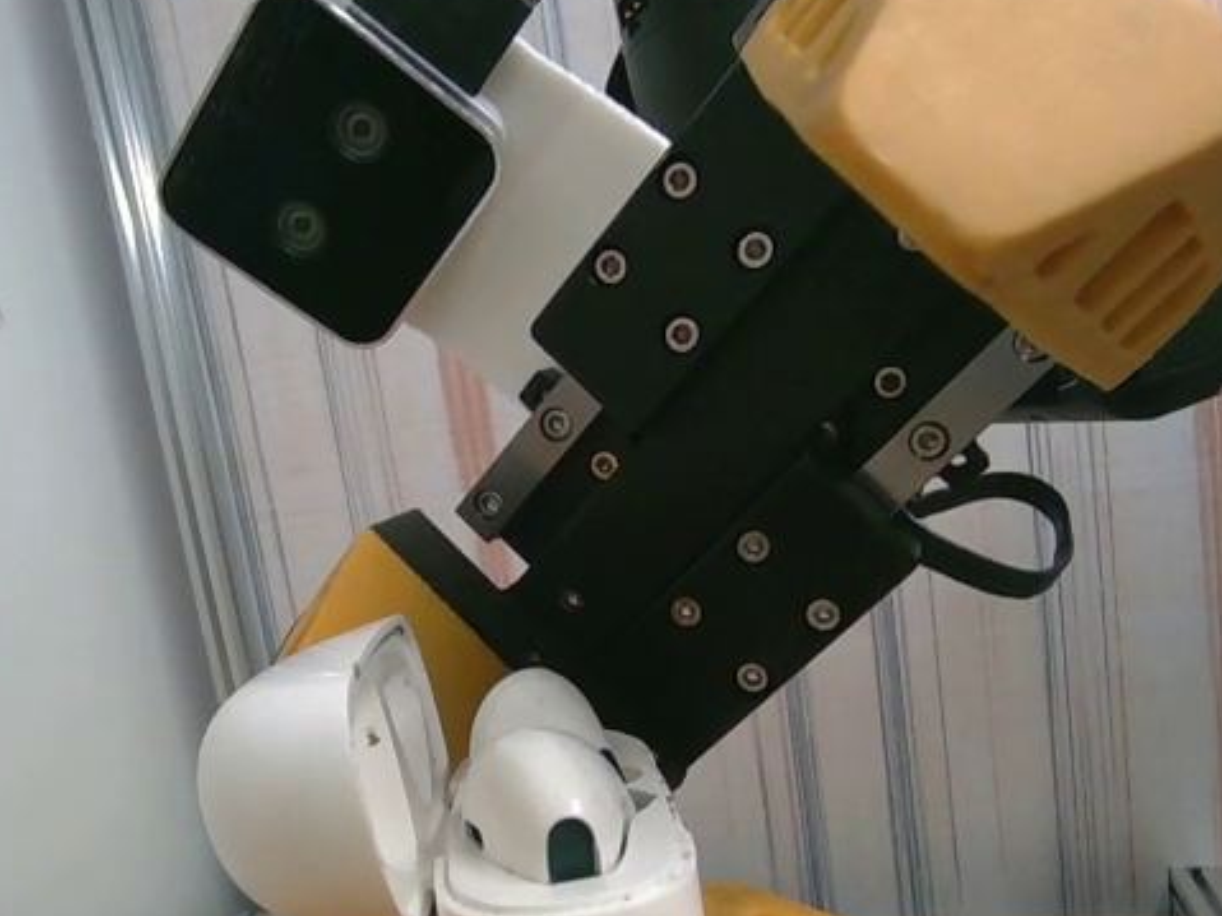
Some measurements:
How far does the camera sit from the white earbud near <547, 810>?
72 millimeters
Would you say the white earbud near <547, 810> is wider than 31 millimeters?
No
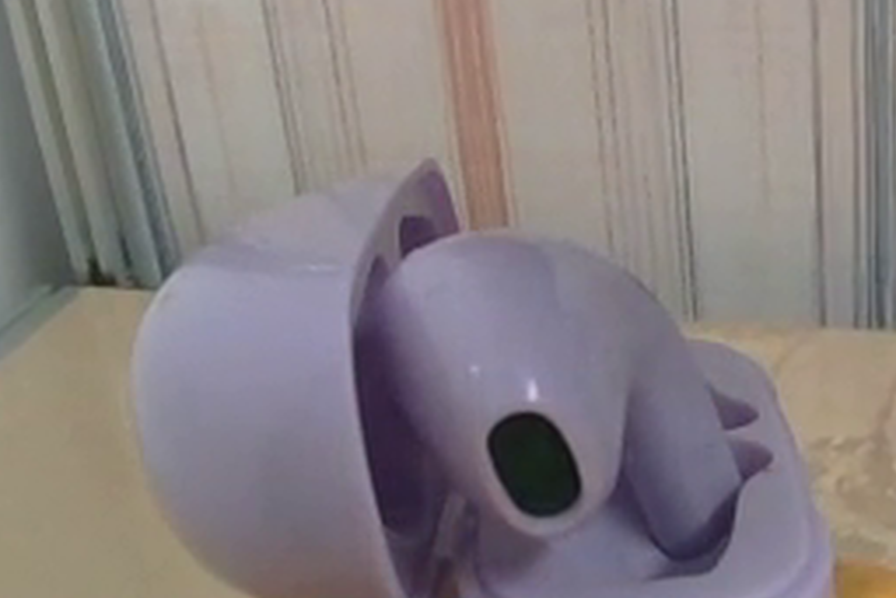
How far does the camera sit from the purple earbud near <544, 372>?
63 millimeters
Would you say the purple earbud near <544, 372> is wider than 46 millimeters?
No
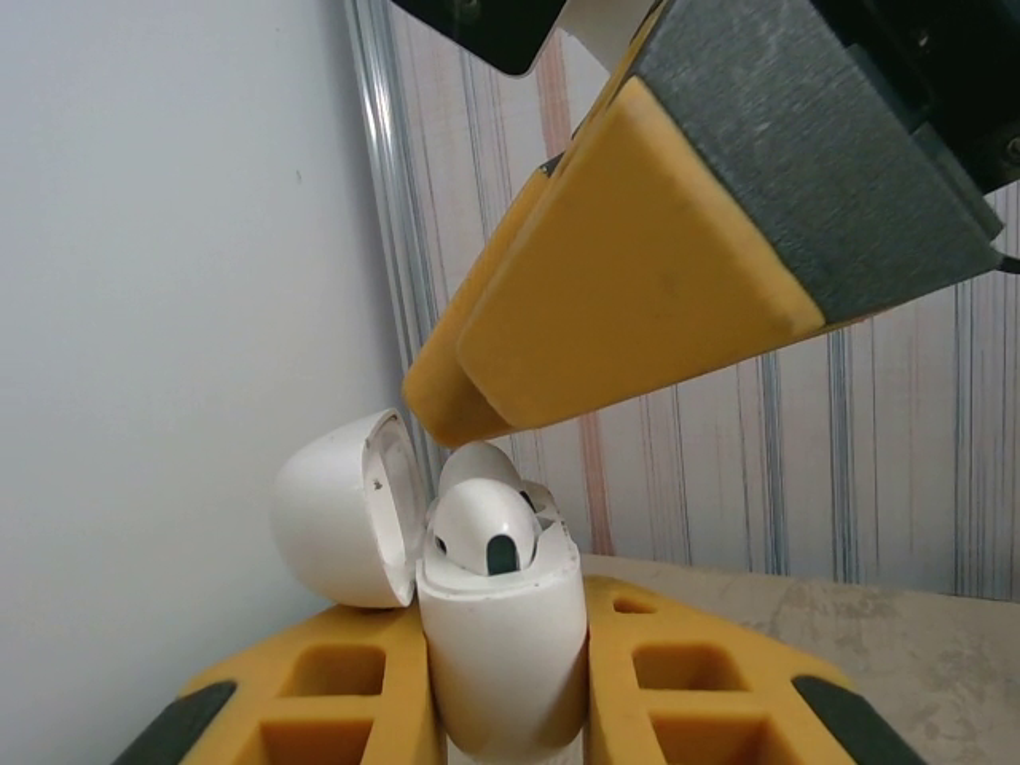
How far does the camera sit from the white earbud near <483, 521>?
72 millimeters
